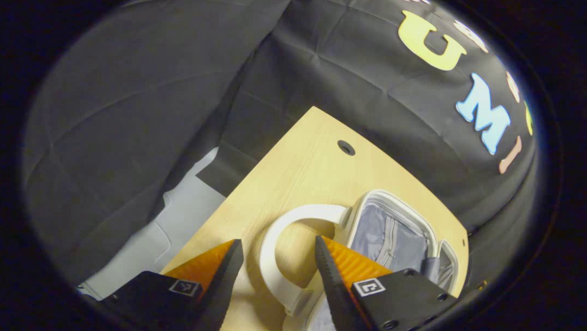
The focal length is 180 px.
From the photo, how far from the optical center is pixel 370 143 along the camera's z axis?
64.6cm

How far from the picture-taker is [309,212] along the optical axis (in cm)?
24.4

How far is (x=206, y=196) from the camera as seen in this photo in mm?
1174

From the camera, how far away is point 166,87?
449 millimetres

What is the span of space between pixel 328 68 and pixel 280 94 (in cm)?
31.6

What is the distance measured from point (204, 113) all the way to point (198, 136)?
7.06 inches

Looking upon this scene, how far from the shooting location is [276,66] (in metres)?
0.778

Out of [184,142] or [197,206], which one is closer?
[184,142]

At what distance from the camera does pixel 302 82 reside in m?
0.800

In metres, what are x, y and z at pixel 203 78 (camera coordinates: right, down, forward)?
(-0.384, -0.438, 0.598)

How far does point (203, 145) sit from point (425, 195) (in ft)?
4.353

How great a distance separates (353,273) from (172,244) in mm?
1225

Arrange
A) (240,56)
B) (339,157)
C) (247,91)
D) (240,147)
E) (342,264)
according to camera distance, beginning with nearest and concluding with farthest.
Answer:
(342,264)
(339,157)
(240,56)
(247,91)
(240,147)

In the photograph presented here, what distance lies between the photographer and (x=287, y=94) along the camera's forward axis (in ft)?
2.849

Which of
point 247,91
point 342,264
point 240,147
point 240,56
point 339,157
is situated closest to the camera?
point 342,264

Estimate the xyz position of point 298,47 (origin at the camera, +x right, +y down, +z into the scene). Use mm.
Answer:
(41, -664, 677)

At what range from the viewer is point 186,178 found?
1160 millimetres

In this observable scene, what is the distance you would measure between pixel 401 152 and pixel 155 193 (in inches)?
56.20

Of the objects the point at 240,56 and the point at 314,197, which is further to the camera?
the point at 240,56

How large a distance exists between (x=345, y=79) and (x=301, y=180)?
2.179 feet

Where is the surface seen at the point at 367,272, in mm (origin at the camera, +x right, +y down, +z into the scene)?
(48, 74, 82)

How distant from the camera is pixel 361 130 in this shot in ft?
2.728

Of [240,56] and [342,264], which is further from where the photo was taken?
[240,56]
